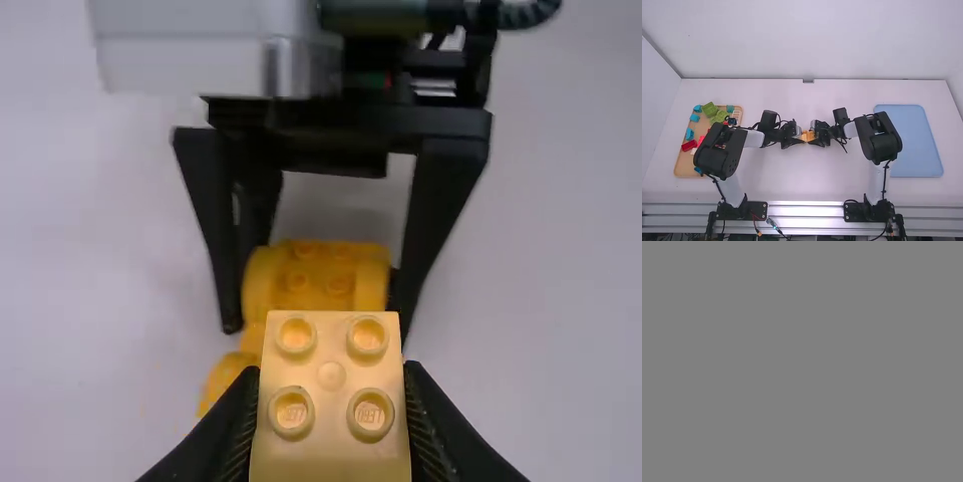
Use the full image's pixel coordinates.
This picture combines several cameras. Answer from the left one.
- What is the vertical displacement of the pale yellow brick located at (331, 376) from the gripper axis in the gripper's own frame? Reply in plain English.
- Moving 0.4 centimeters up aligns it.
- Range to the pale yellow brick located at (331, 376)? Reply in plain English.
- 9.3 centimeters.
